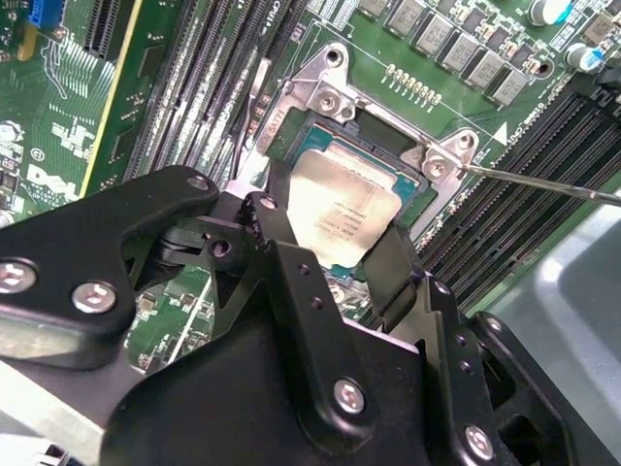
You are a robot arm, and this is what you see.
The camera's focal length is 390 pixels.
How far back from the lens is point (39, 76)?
13.4 cm.
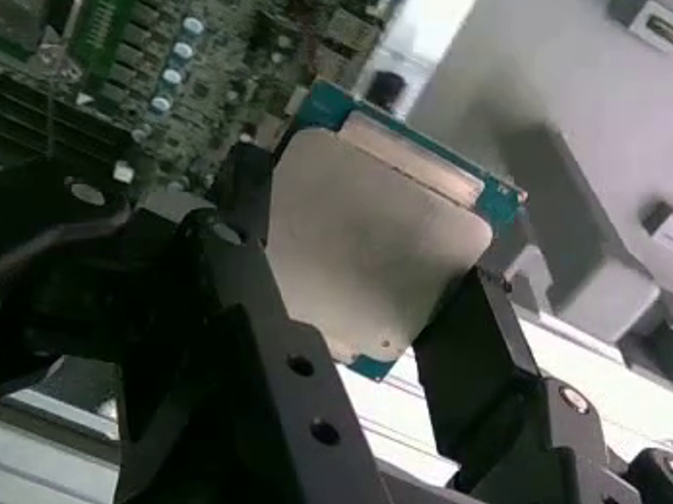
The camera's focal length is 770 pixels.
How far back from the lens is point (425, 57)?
20.9 cm.
